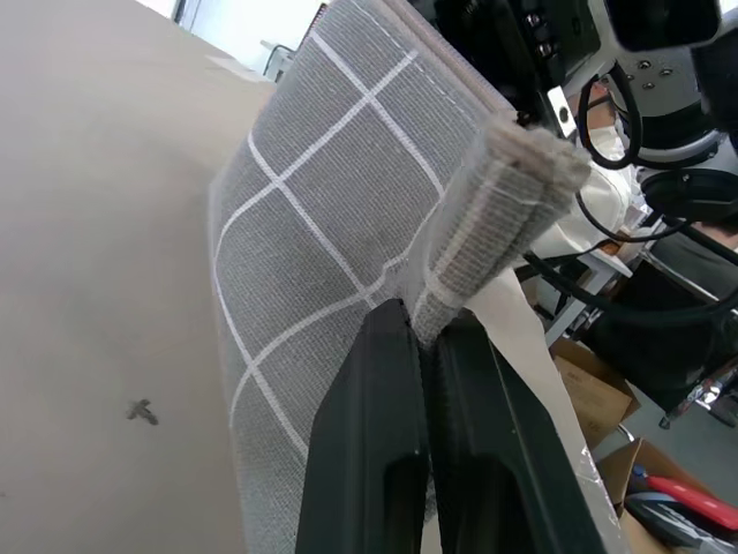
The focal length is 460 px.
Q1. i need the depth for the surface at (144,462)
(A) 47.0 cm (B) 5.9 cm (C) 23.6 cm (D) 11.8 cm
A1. D

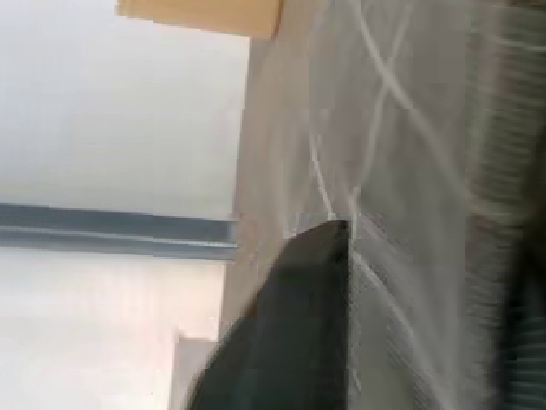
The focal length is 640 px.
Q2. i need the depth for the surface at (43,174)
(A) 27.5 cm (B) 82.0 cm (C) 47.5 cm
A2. B

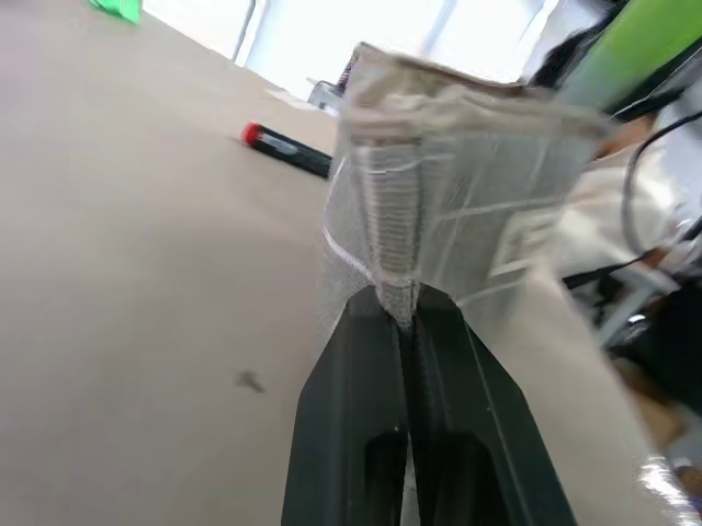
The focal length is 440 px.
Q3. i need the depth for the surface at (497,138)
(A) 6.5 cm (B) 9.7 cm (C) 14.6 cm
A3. B

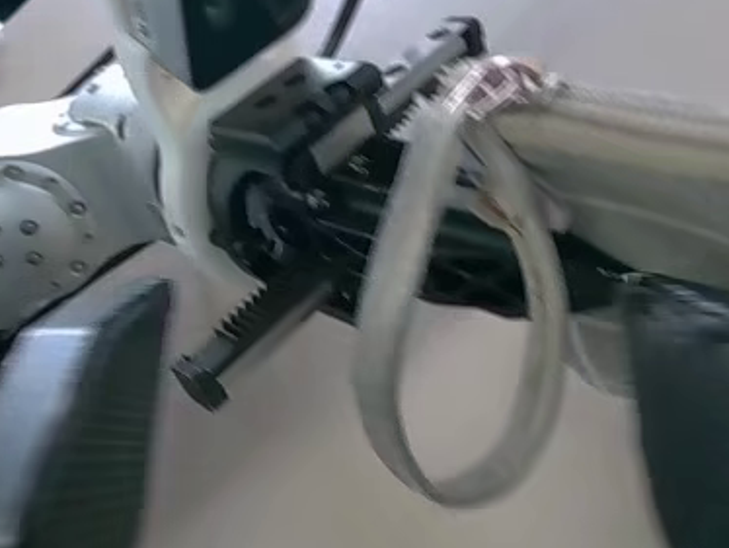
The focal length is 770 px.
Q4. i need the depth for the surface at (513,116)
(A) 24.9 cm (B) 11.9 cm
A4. B

